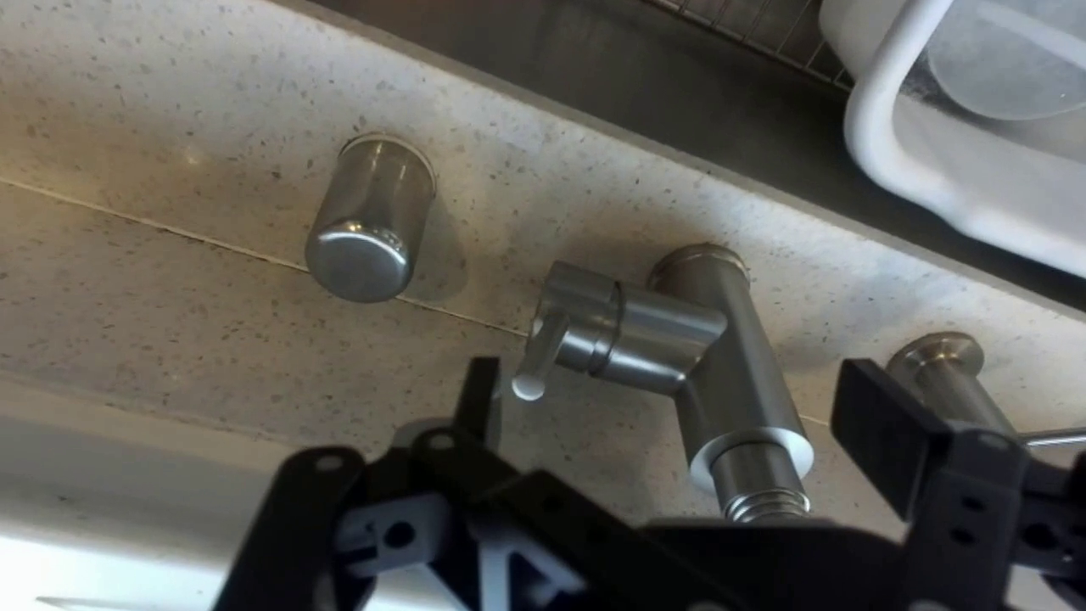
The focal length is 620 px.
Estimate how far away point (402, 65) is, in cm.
25.9
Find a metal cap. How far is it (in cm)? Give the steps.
Location: (366, 226)
Endpoints: (322, 201), (421, 238)
Size in the image = √((421 − 322)² + (238 − 201)²) = 106 px
Actual size ≈ 4.1 cm
Depth = focal length × actual size ÷ size in the image = 620 × 4.1 ÷ 106 = 24.0 cm
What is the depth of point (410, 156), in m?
0.275
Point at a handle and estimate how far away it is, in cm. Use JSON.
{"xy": [540, 357], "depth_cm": 22.0}
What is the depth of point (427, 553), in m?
0.116
